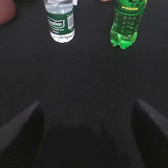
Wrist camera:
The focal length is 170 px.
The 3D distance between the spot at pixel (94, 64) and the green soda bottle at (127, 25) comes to 8.6 centimeters.
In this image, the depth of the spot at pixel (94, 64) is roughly 30.8 centimeters.
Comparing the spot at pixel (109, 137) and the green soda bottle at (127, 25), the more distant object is the green soda bottle at (127, 25).
